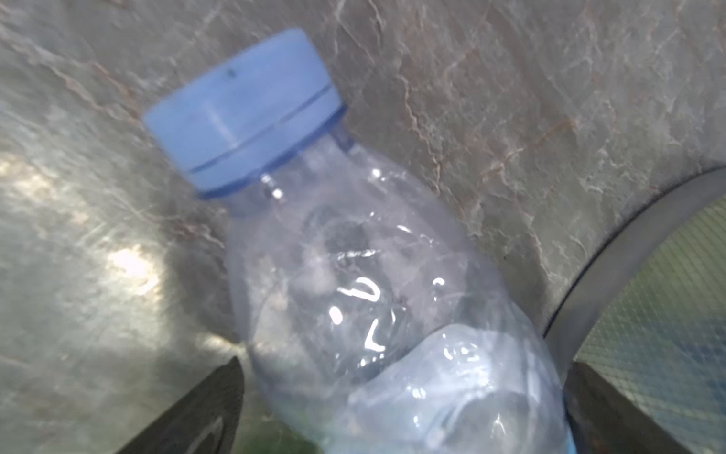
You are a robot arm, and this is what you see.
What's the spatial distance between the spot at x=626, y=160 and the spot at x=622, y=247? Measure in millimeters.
Around 37 mm.

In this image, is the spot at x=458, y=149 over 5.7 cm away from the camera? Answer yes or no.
yes

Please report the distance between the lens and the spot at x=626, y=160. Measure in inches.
About 5.0 in.

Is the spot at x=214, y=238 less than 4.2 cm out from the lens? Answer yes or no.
no

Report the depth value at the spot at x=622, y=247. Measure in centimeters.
13.8 cm.

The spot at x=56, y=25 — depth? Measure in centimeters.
About 7.3 cm from the camera.

